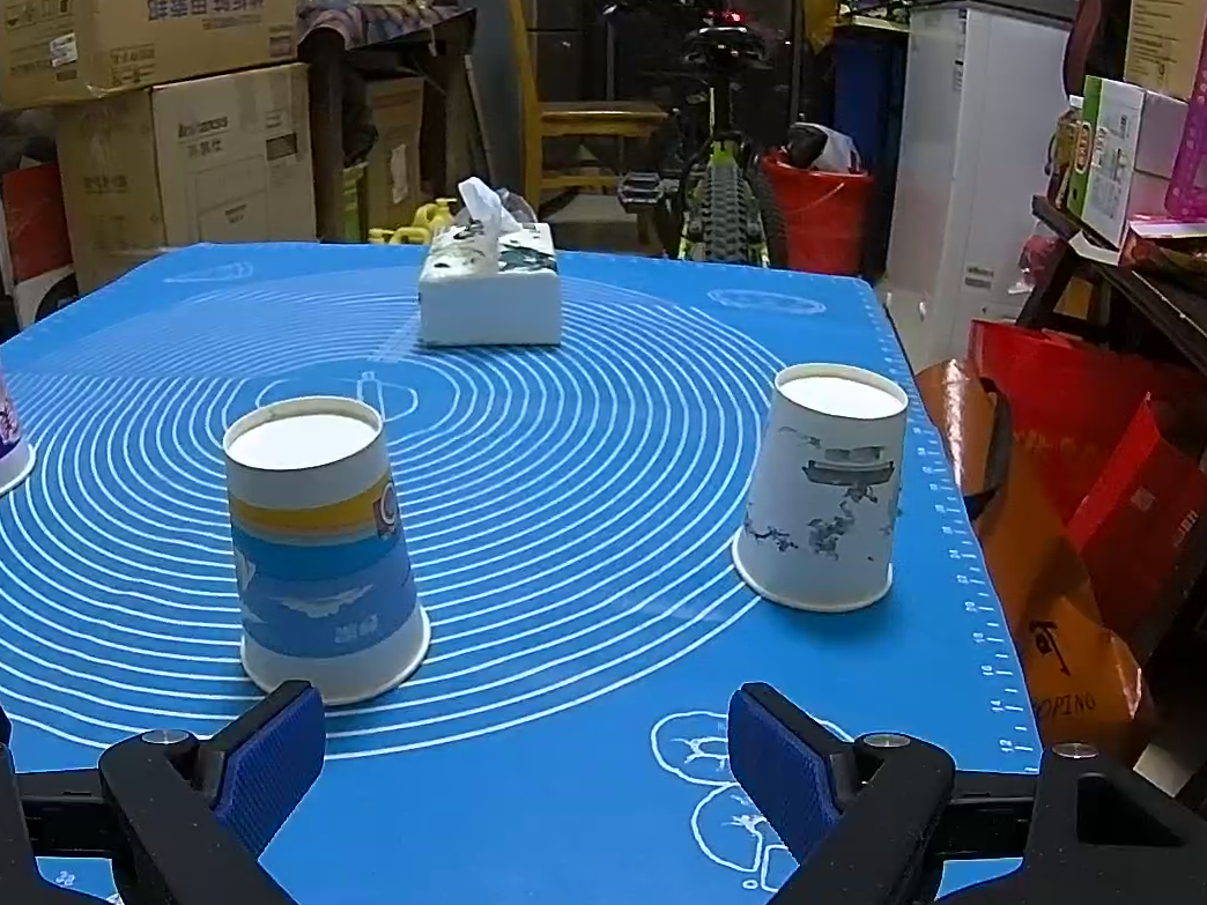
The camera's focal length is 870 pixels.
**Question:** How big is the white cup at (815, 544) along its longest side?
**Answer:** 9.6 cm end to end.

**Question:** If I drew a straight line from the white cup at (815, 544) to the orange bag at (1085, 680), how long would it be?
**Answer:** About 52.1 cm.

**Question:** I'm trying to tell which is farther from the camera, the white cup at (815, 544) or the orange bag at (1085, 680).
**Answer:** The orange bag is further.

